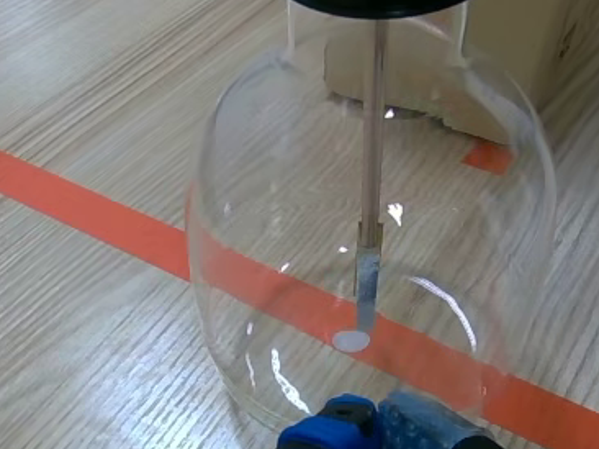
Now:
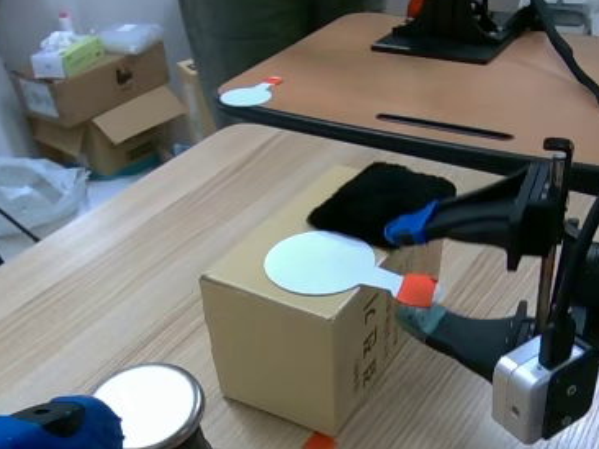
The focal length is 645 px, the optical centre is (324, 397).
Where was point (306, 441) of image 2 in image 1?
[468, 152]
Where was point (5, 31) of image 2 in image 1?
out of view
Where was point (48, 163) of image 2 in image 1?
out of view
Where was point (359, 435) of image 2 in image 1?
[554, 139]
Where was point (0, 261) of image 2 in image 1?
out of view
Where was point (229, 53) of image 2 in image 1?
out of view
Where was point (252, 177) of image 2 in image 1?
out of view
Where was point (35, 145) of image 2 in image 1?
out of view
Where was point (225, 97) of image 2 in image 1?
out of view
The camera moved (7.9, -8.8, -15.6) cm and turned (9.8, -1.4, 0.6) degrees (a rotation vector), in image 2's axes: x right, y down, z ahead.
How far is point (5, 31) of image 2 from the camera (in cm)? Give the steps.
In image 1: out of view, so can't triangulate
Depth ≈ 206.9 cm
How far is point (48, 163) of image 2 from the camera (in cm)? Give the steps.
In image 1: out of view, so can't triangulate
Depth ≈ 206.9 cm
